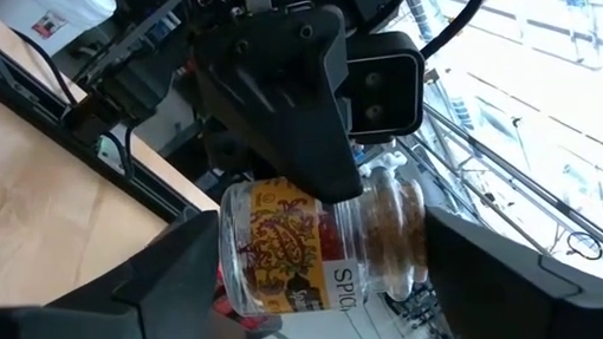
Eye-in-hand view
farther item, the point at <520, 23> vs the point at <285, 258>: point at <520, 23>
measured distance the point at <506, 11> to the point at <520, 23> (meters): 0.22
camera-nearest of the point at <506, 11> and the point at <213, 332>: point at <213, 332>
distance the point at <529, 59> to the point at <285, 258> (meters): 4.92
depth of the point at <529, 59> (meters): 4.20
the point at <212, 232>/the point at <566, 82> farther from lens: point at <566, 82>
